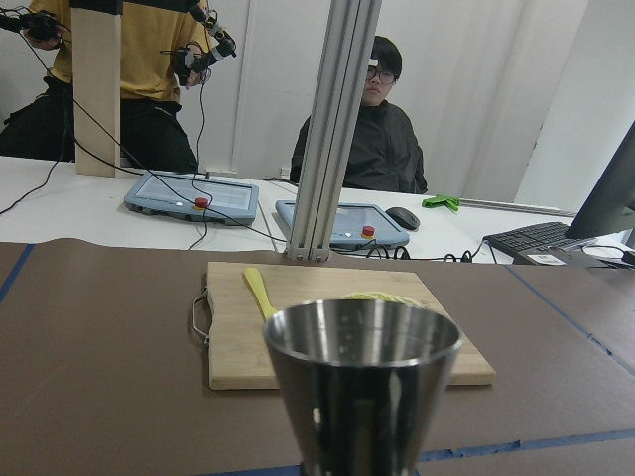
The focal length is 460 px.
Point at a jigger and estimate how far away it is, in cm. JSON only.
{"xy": [362, 366], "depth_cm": 12.7}
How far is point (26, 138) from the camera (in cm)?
131.6
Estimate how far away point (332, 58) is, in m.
0.609
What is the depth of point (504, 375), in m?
0.571
